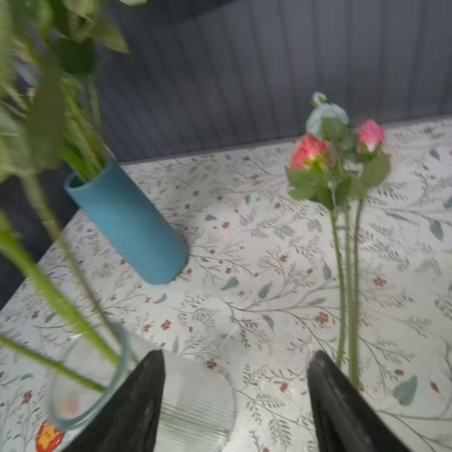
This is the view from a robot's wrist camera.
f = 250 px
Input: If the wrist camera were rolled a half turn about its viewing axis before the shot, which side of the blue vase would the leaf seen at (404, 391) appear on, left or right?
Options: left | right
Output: left
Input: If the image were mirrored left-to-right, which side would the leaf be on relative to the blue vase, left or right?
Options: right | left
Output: left
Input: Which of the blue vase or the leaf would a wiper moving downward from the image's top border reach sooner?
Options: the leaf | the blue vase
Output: the blue vase
